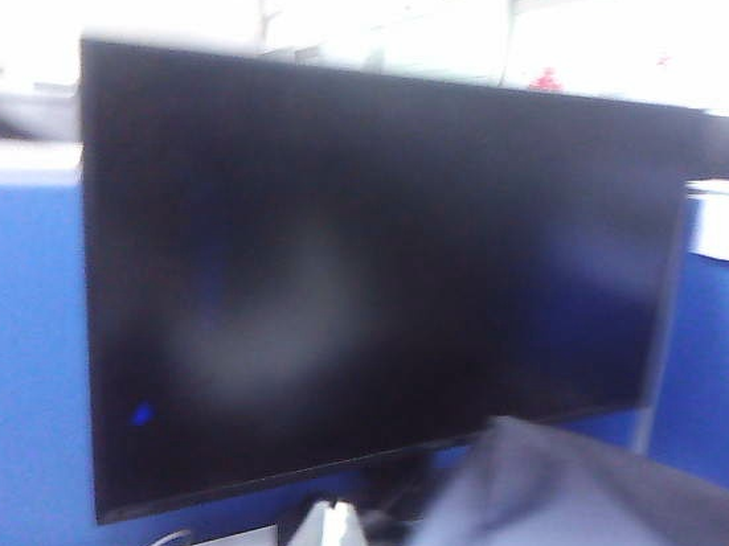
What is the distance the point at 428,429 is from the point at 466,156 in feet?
0.884

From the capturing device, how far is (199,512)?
0.636 m

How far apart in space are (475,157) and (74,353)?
1.271ft

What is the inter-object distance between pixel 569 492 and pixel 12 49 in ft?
12.591

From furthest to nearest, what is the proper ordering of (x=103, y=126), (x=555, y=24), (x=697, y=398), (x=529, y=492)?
(x=555, y=24) > (x=697, y=398) > (x=529, y=492) > (x=103, y=126)

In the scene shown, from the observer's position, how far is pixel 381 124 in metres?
0.469

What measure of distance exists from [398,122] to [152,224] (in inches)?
7.89

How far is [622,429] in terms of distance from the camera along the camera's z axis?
39.39 inches

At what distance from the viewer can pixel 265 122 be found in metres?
0.426

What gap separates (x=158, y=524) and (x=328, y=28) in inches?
152.99

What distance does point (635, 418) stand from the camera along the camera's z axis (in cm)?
99.3

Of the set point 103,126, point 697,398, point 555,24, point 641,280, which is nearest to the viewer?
point 103,126

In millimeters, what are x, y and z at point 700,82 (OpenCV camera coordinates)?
(1270, -721, 2222)

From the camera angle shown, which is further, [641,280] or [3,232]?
[641,280]

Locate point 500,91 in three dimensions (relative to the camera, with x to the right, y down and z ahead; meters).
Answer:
(0.116, -0.155, 0.508)

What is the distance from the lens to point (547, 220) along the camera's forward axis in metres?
0.578

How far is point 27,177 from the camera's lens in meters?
0.494

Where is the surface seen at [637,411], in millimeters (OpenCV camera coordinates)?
(455, 232, 990)

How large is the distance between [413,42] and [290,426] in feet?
12.315

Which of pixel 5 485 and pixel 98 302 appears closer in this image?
pixel 98 302

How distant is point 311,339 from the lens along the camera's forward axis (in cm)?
50.3

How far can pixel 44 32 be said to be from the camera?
3417mm

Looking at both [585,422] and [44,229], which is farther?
[585,422]
